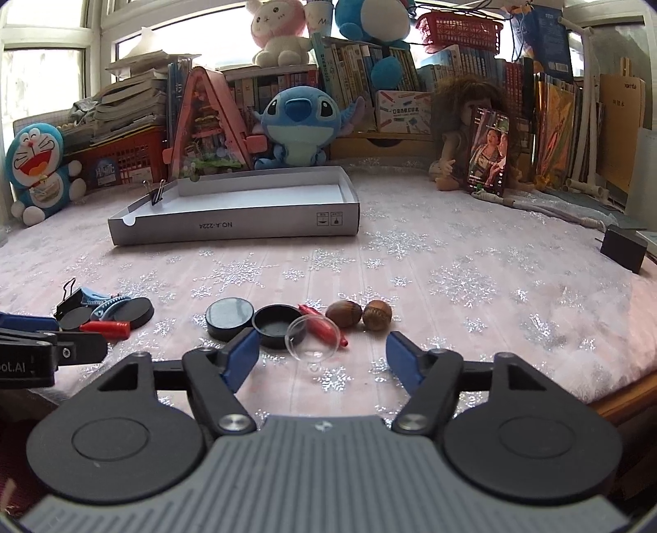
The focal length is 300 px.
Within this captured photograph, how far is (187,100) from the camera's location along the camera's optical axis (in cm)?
47.3

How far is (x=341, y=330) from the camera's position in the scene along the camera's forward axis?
0.625ft

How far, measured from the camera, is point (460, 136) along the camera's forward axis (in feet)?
1.69

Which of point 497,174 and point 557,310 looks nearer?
point 557,310

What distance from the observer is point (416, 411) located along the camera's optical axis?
0.06 m

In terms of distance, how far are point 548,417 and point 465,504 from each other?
31 mm

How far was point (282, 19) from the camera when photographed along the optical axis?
569 millimetres

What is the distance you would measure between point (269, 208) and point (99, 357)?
215 mm

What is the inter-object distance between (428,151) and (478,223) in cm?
32.4

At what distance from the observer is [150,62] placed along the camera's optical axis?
53.8cm

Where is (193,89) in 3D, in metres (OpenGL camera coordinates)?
(-0.245, 0.318, -0.467)

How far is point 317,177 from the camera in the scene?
1.678 feet

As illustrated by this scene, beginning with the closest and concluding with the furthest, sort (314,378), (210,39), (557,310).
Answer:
(314,378)
(557,310)
(210,39)

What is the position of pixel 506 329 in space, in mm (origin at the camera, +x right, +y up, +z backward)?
(123, -47, -179)

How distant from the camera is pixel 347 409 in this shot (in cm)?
13.7

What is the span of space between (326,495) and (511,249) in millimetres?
321

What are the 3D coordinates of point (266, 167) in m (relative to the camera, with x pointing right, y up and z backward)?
(-0.105, 0.167, -0.527)

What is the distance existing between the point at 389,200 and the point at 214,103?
1.171 feet

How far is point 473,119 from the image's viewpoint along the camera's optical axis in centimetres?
46.5

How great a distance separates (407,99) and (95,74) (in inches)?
38.85

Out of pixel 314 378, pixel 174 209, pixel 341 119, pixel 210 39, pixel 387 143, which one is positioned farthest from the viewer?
pixel 210 39

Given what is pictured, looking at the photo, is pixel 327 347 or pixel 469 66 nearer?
pixel 327 347

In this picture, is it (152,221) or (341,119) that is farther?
(341,119)
